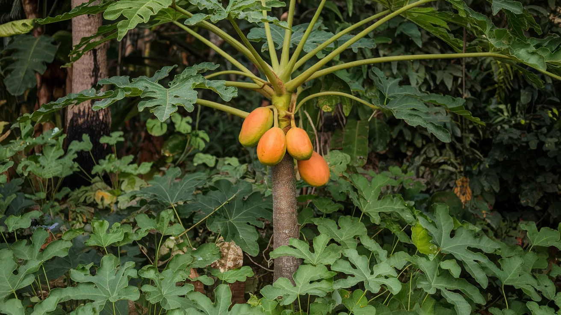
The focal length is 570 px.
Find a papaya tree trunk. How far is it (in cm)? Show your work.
Position in the image: (284, 200)
Opposite edges: (282, 96), (293, 283)
Size in the image = √((293 − 282)² + (283 − 96)²) = 187 px
True size ≈ 81.8 cm
Distance from the camera = focal length × true size ÷ size in the image = 570 × 81.8 ÷ 187 = 249.3 cm
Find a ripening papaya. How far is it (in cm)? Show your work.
Position in the image: (255, 126)
Opposite edges: (242, 145), (268, 108)
Size in the image = √((268 − 242)² + (145 − 108)²) = 45 px
True size ≈ 18.5 cm
Distance from the camera = focal length × true size ÷ size in the image = 570 × 18.5 ÷ 45 = 234.3 cm
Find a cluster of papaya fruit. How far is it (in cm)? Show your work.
Position in the image: (282, 144)
Opposite edges: (245, 120), (328, 176)
Size in the image = √((328 − 245)² + (176 − 120)²) = 100 px
True size ≈ 41.4 cm
Distance from the camera = focal length × true size ÷ size in the image = 570 × 41.4 ÷ 100 = 236.0 cm
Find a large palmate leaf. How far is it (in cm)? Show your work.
Position in the image: (171, 93)
Opposite edges: (93, 105), (236, 88)
Size in the image = √((236 − 93)² + (105 − 88)²) = 144 px
True size ≈ 54.2 cm
Distance from the camera = focal length × true size ÷ size in the image = 570 × 54.2 ÷ 144 = 214.5 cm
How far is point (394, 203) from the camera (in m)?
2.68
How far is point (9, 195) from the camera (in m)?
3.04
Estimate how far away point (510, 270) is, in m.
2.44
